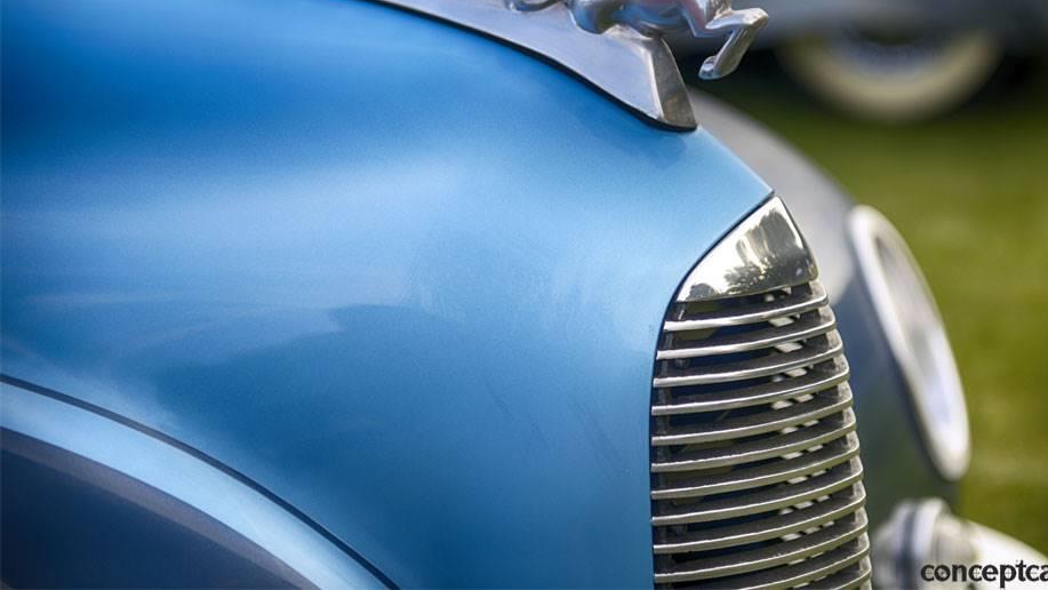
Between the chrome horse hood ornament near (575, 5) and the horizontal chrome grille bar near (759, 497), what's the distance? Approx. 30.8 centimetres
Quick one: how much further out is the round headlight lens near (916, 337) than the chrome horse hood ornament near (575, 5)? Approx. 36.1 centimetres
camera to the horizontal chrome grille bar near (759, 497) distance pls Approx. 113.4 centimetres
Checking: how far is the point at (199, 138) from my camera right now? Approx. 115.5 centimetres
What's the range from the camera to the point at (791, 478)? Approx. 114.6 centimetres
From the camera, how far is the point at (304, 464)? Approx. 108.9 centimetres
From this vantage point, how far off is the point at (463, 39)? Approx. 120.8 centimetres
